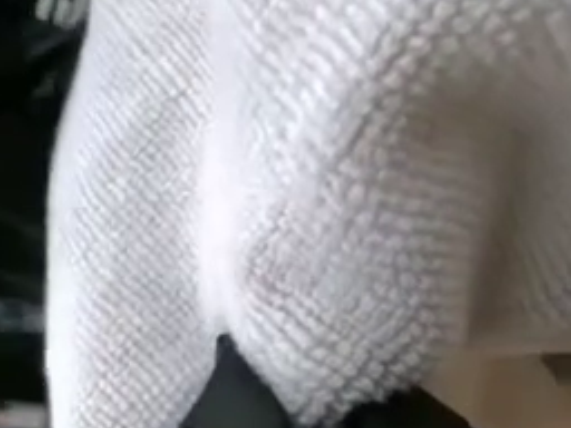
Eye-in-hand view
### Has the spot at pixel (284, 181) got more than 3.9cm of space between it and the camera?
yes

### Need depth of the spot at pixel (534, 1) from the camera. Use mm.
84mm

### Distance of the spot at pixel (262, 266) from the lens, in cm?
8.8cm

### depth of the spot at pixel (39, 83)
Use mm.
184mm

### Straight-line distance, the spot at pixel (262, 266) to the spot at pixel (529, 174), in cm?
3.7cm

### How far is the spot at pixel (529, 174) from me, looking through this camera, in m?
0.096m

